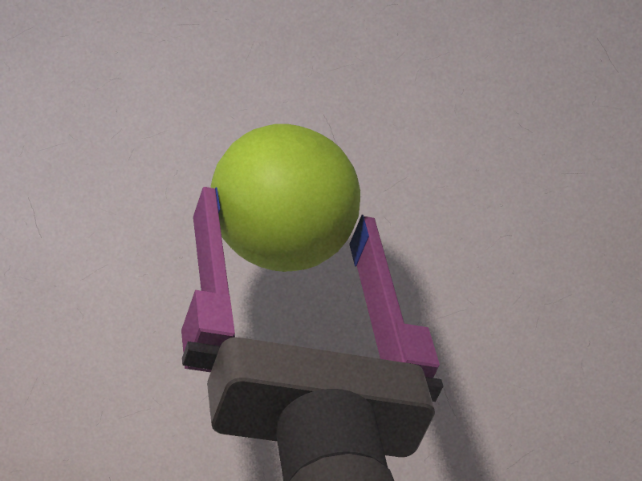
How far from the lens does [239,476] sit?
0.79 meters

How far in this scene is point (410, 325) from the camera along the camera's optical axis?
0.67 m

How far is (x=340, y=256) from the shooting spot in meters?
0.86

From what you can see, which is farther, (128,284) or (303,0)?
(303,0)

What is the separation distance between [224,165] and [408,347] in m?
0.14

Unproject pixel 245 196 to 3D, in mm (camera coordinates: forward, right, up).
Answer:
(707, -38, 22)

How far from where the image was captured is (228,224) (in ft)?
2.36

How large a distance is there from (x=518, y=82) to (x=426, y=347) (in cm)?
32.0

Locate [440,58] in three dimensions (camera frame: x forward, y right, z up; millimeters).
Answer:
(941, 81, 124)

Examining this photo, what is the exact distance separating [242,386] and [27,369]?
261 mm

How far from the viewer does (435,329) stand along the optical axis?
835 mm

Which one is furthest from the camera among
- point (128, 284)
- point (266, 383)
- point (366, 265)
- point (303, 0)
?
point (303, 0)

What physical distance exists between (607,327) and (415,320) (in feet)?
0.38

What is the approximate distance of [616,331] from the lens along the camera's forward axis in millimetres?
835

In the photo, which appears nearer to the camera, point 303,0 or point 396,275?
point 396,275

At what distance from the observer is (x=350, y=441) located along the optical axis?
578mm

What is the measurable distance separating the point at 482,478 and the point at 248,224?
0.21m

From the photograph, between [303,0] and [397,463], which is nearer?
[397,463]

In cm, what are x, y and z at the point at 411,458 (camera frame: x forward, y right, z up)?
(79.2, 5.2, -12.5)

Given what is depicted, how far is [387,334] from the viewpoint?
26.73 inches

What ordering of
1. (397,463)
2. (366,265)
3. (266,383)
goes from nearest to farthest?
(266,383) → (366,265) → (397,463)

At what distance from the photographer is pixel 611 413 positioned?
2.649 ft

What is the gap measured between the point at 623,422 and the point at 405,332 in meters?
0.20
